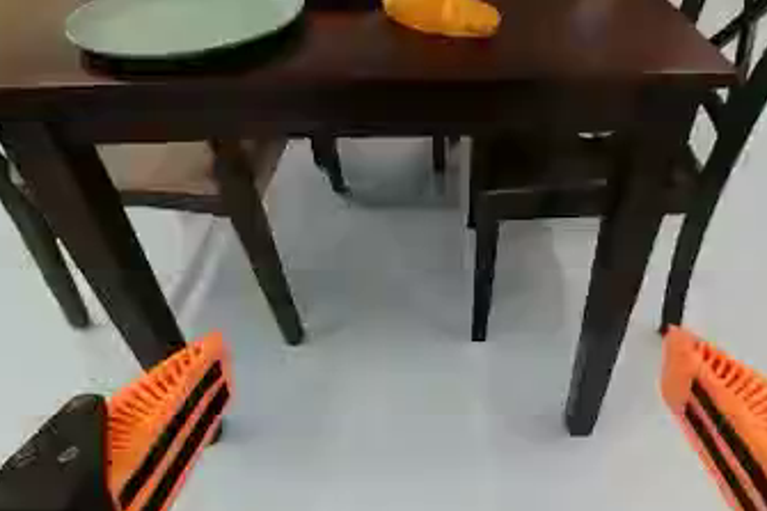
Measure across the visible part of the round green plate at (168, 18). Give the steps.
Real size ≈ 25.0 cm
Edge pixels: (66, 26), (301, 8)
Size in the image = √((301 − 66)² + (26 − 8)²) = 236 px
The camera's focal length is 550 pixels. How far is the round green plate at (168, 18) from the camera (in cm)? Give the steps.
Distance = focal length × real size / size in the image = 550 × 25.0 / 236 = 58.3 cm
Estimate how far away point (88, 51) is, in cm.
54.9
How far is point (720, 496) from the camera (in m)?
0.893
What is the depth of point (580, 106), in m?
0.545
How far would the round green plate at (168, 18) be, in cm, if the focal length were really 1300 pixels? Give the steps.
Distance = focal length × real size / size in the image = 1300 × 25.0 / 236 = 137.7 cm
